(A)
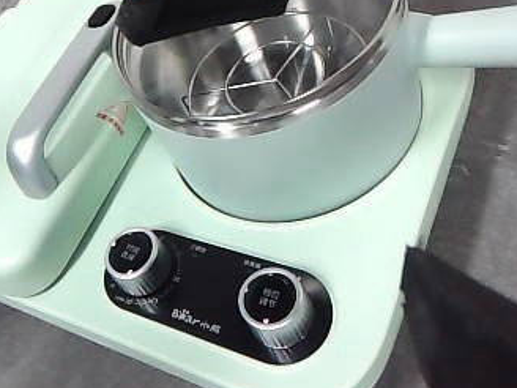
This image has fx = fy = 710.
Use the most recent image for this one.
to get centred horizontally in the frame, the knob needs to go right.
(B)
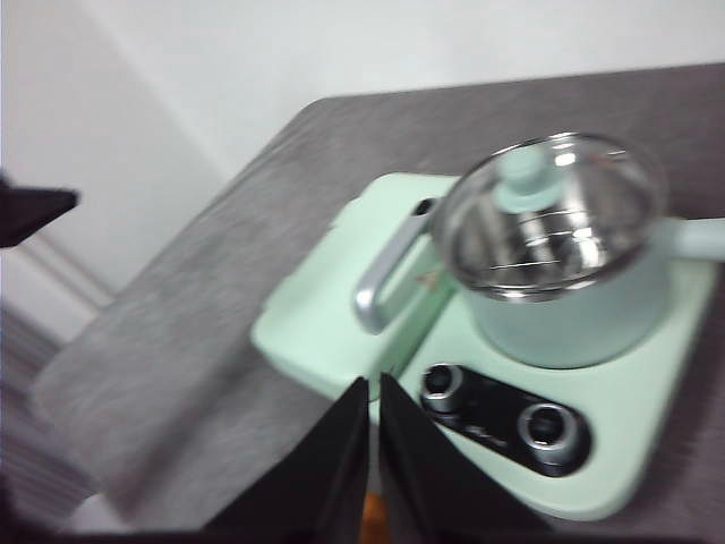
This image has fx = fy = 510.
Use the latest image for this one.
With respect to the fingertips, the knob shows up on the right side of the frame.
